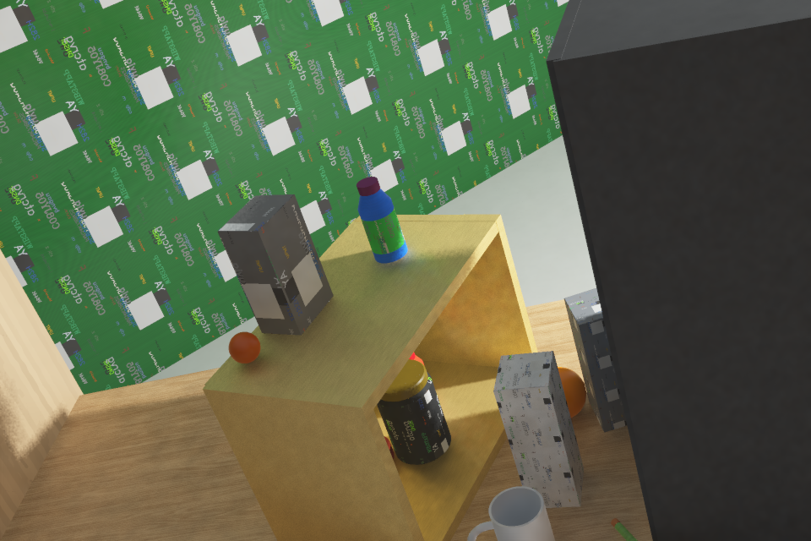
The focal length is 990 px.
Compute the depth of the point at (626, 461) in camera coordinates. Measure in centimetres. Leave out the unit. 132
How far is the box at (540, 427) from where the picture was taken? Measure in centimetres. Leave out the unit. 121
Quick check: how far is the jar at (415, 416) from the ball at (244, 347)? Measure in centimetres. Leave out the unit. 27
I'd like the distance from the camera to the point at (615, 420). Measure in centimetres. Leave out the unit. 136
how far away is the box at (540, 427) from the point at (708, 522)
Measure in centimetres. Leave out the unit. 22
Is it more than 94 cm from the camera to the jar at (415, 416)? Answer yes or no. Yes.
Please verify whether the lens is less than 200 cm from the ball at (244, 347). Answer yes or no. Yes.
